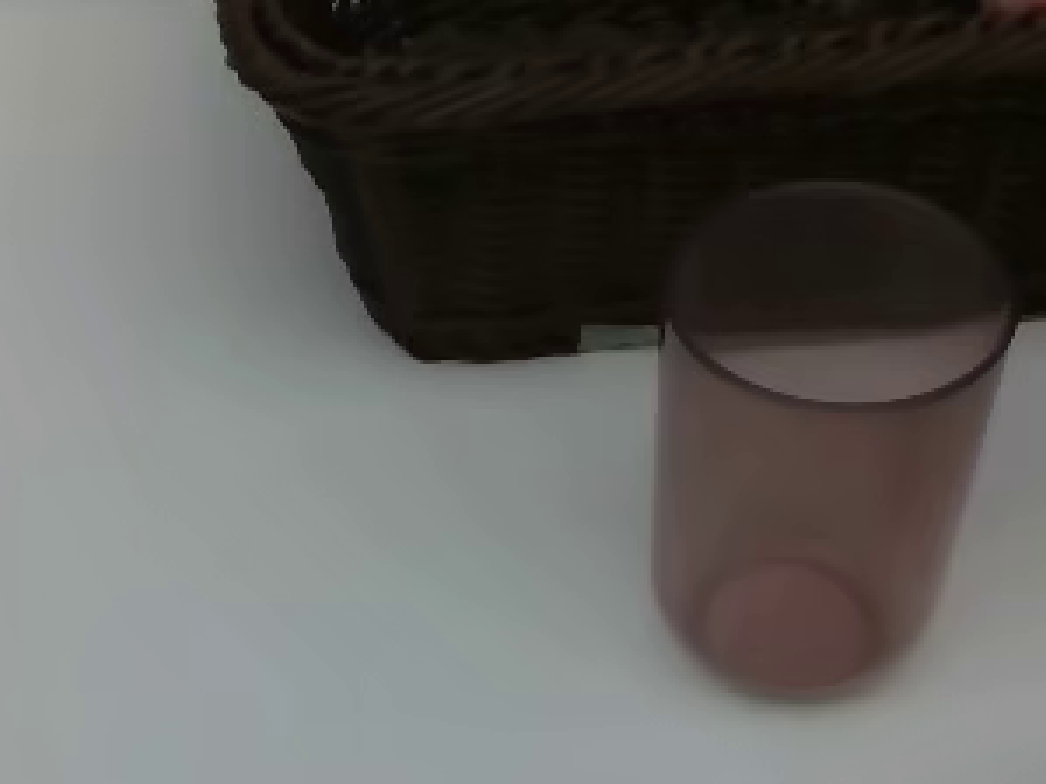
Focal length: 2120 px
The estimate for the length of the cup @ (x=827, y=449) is 11.3 centimeters.
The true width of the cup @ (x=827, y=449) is 6.4 centimeters.
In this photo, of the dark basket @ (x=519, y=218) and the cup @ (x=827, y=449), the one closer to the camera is the cup.
